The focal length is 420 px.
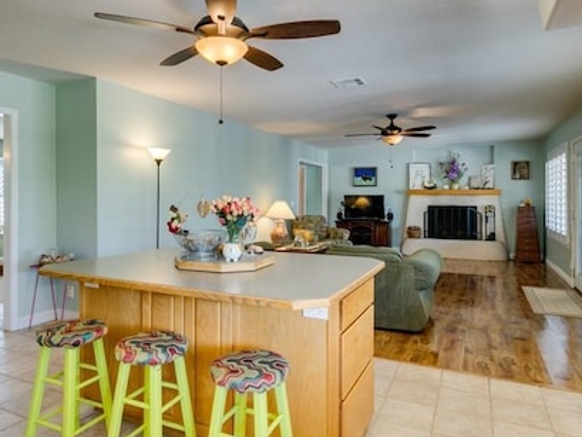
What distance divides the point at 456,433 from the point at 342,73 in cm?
297

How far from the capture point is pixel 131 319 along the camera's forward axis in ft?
7.63

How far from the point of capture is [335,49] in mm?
3276

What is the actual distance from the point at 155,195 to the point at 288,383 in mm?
3416

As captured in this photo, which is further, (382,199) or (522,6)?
(382,199)

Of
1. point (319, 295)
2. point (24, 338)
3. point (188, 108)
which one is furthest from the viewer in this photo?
point (188, 108)

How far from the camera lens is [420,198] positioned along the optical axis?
31.6ft

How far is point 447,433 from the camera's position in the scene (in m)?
2.46

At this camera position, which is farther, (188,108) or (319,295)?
(188,108)

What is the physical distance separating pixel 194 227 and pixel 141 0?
149 inches

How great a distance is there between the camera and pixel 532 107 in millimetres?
5565

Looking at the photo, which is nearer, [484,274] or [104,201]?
[104,201]

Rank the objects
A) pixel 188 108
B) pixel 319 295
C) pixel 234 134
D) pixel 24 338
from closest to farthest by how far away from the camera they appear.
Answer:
pixel 319 295 < pixel 24 338 < pixel 188 108 < pixel 234 134

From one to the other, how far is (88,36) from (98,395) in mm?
2421

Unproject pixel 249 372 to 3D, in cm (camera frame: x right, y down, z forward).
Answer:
(-17, 60, 168)

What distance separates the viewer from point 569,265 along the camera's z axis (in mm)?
6339

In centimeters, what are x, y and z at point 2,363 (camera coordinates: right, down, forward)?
(-227, 113, 326)

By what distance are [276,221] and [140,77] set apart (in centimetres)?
345

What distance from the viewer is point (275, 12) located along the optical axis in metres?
2.54

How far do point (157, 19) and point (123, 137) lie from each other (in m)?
2.00

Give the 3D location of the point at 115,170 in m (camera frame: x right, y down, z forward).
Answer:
(-1.83, -0.51, 4.25)

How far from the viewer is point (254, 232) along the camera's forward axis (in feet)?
8.41

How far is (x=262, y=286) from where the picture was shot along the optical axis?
6.35ft
